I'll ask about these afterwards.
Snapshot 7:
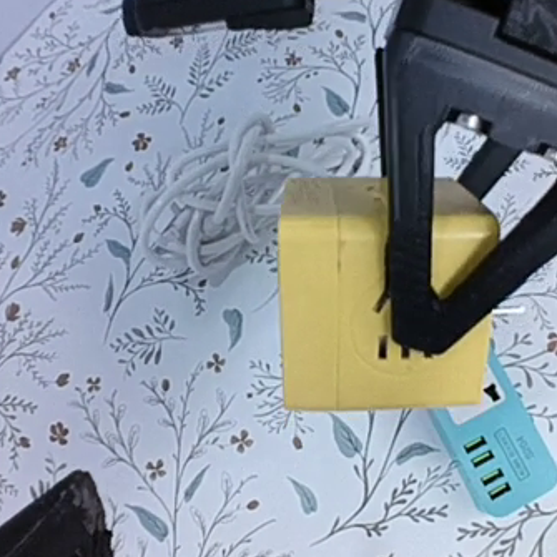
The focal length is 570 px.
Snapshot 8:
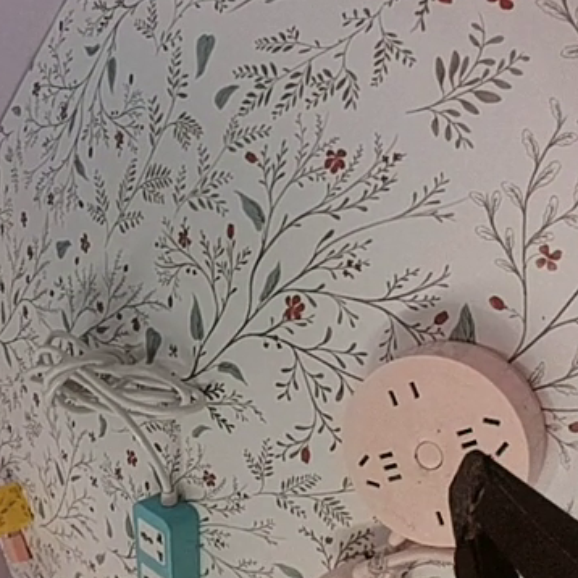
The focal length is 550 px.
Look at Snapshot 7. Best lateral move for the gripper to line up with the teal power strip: right.
